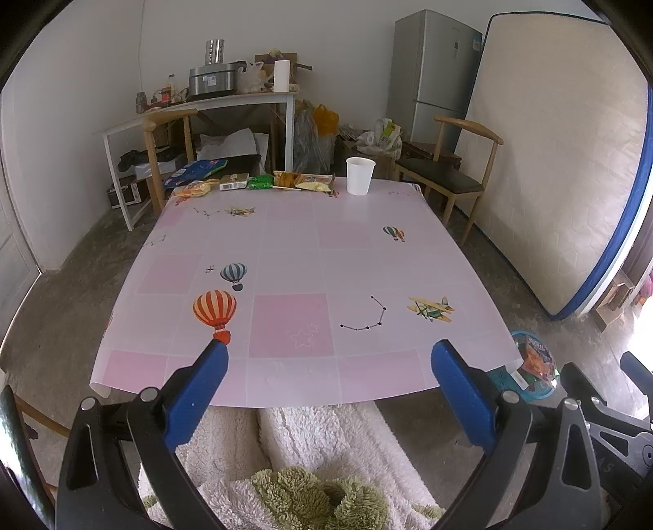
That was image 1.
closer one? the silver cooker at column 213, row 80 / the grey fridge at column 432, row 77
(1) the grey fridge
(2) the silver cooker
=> (2) the silver cooker
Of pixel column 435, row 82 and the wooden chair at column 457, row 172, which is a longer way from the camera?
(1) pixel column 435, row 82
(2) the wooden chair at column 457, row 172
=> (1) pixel column 435, row 82
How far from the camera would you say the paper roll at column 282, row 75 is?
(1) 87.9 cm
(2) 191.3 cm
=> (1) 87.9 cm
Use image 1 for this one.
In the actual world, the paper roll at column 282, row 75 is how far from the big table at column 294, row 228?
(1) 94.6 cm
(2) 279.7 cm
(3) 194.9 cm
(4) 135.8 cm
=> (1) 94.6 cm
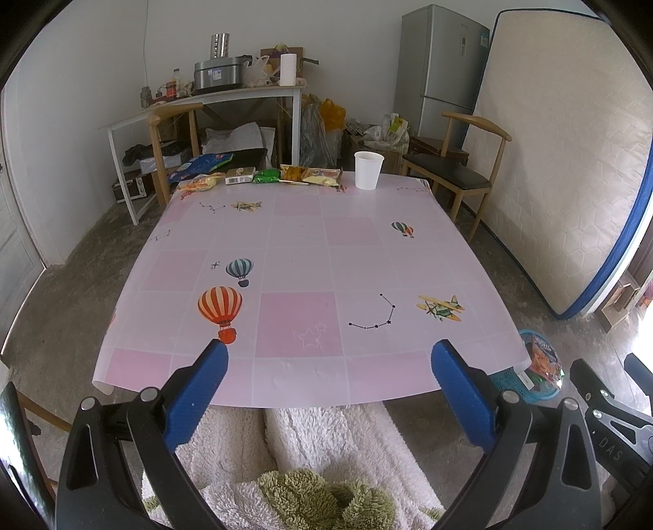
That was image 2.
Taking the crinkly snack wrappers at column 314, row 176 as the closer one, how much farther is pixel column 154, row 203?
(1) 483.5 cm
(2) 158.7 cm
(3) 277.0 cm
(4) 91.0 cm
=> (4) 91.0 cm
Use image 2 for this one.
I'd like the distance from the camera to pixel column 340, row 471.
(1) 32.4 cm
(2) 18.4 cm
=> (2) 18.4 cm
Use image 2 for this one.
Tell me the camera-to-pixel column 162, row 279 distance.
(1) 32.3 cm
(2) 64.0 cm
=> (1) 32.3 cm
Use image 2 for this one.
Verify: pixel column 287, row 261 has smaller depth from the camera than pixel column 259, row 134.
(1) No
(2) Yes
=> (2) Yes
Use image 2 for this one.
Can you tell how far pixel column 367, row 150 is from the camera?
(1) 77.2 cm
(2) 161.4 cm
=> (2) 161.4 cm
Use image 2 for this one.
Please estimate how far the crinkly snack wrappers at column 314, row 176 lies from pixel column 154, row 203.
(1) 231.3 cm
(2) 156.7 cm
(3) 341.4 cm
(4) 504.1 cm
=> (2) 156.7 cm
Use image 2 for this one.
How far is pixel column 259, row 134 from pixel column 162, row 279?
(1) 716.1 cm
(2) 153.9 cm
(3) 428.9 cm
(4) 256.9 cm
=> (2) 153.9 cm
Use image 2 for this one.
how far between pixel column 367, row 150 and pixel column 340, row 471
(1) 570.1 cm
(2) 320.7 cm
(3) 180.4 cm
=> (3) 180.4 cm
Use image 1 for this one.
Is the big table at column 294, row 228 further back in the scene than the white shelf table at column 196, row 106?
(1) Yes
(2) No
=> (2) No
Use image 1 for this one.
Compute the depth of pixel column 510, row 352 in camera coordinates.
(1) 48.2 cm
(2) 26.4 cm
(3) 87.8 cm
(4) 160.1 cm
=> (2) 26.4 cm
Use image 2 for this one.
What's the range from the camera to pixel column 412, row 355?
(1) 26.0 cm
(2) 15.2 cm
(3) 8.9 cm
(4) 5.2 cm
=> (1) 26.0 cm
